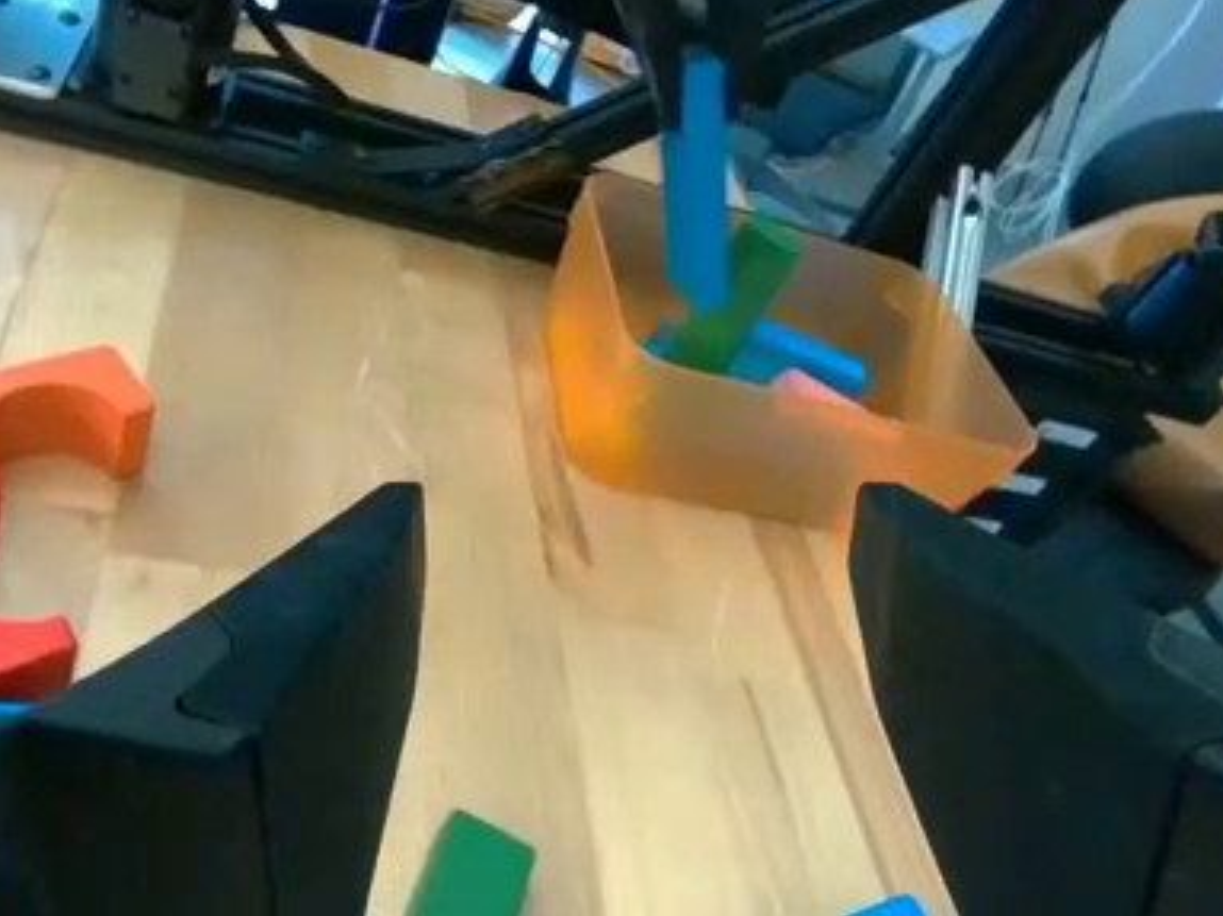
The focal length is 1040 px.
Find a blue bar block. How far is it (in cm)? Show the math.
Pixel: (691, 148)
Edge pixels: (692, 52), (699, 314)
Apparent size = √((699 - 692)² + (314 - 52)²) = 262 px
Physical size ≈ 9.6 cm
Distance from the camera = focal length × physical size / apparent size = 1040 × 9.6 / 262 = 38.1 cm
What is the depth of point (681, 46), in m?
0.339
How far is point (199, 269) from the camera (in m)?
0.402
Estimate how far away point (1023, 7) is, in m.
0.444
